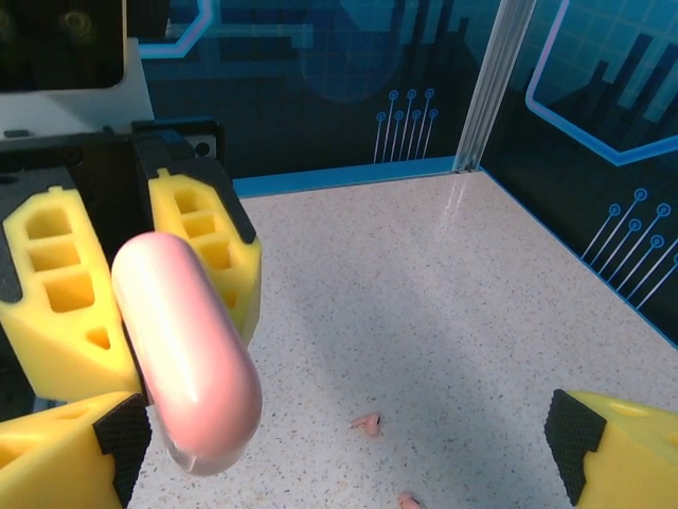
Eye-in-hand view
In a per-half count of items, which half's total, right or left, does the salmon charging case @ (196,366) not add to?
=> Right
If this photo were cropped to just its left half, would most of the salmon charging case @ (196,366) survive the crop?
=> Yes
